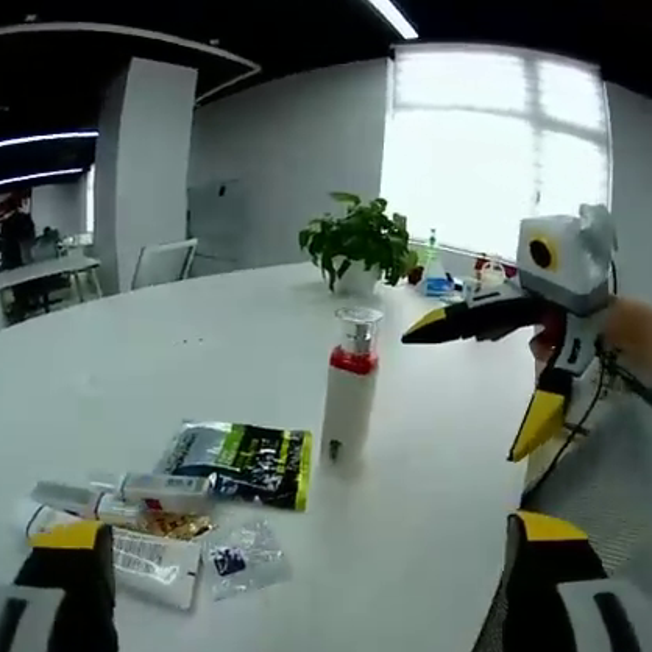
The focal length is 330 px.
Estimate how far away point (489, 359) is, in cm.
65.5
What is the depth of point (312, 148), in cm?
242.4
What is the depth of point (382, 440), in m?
0.39
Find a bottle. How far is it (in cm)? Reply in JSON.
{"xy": [353, 372], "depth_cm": 27.9}
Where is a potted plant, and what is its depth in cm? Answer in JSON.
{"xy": [359, 247], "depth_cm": 93.3}
